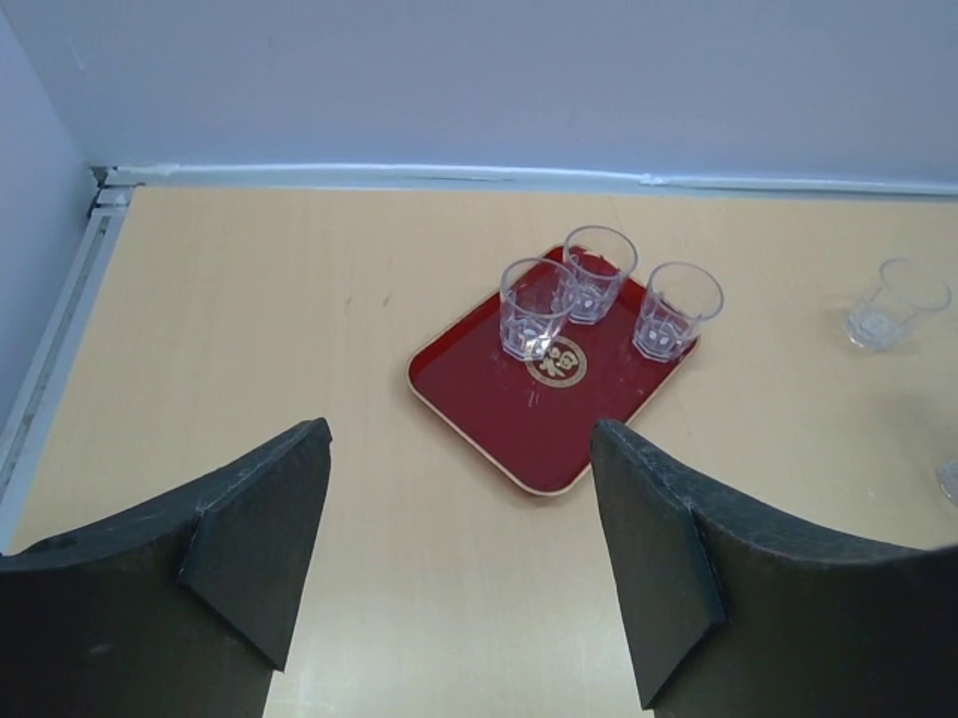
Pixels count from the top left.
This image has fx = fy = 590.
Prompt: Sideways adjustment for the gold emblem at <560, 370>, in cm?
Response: right: 7.4 cm

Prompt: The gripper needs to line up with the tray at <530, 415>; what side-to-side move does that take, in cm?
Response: right: 4.5 cm

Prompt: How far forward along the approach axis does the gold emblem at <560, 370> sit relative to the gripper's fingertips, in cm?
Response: 23.7 cm

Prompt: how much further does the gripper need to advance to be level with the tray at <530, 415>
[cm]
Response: 19.0 cm

